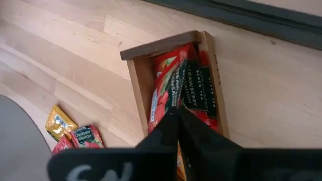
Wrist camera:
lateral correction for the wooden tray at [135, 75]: Left
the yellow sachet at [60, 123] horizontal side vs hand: Left
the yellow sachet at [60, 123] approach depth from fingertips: 0.163 meters
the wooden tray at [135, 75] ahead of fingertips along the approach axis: 0.059 meters
